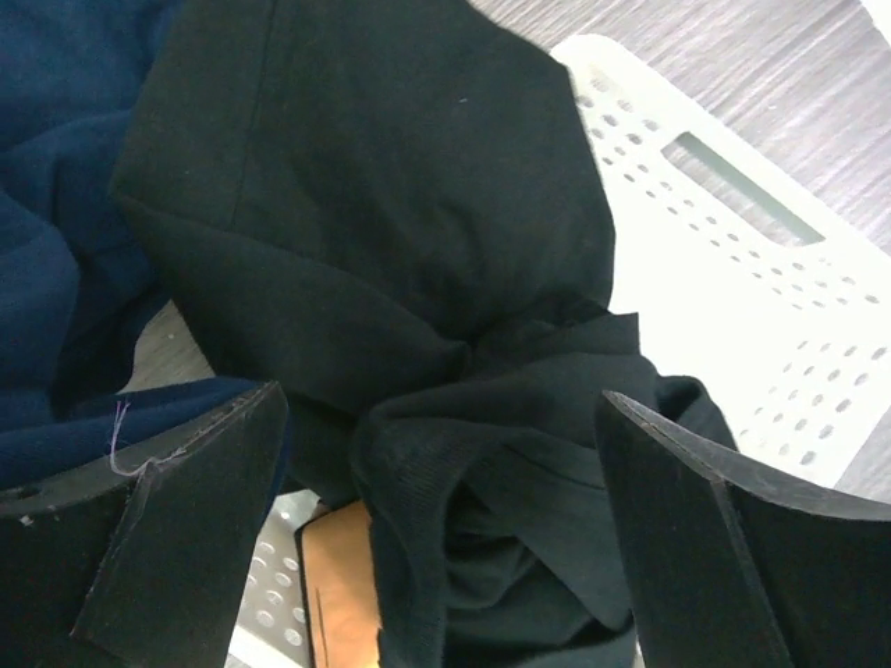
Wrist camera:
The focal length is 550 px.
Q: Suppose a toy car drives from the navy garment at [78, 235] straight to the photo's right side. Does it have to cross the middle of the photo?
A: Yes
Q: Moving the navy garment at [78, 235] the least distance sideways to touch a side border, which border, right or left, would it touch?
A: Left
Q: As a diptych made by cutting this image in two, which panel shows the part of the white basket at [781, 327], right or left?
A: Right
